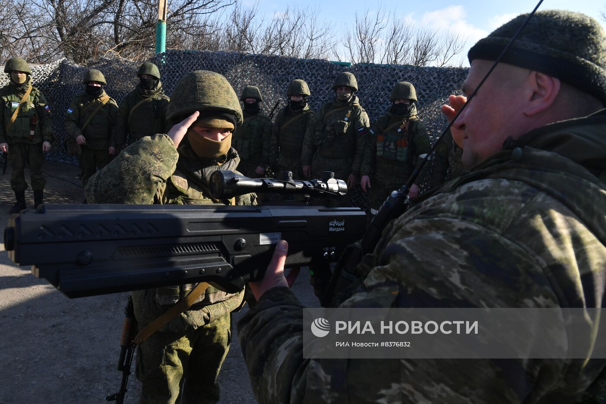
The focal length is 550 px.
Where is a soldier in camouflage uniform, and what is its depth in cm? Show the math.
Location: (338, 137)
Edges: (327, 204), (348, 72)
Apparent size = √((348 - 327)² + (204 - 72)²) = 134 px
Real size ≈ 113.0 cm
Distance = focal length × real size / apparent size = 550 × 113.0 / 134 = 463.8 cm
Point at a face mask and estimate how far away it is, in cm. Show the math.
Location: (208, 145)
Edges: (188, 140), (228, 149)
Apparent size = √((228 - 188)² + (149 - 140)²) = 41 px
Real size ≈ 14.2 cm
Distance = focal length × real size / apparent size = 550 × 14.2 / 41 = 190.5 cm
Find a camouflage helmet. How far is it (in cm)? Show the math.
Location: (203, 96)
Edges: (171, 97), (237, 96)
Apparent size = √((237 - 171)² + (97 - 96)²) = 66 px
Real size ≈ 22.9 cm
Distance = focal length × real size / apparent size = 550 × 22.9 / 66 = 190.8 cm
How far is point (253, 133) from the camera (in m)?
5.11
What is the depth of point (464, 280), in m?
0.95
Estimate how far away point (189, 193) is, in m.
1.84
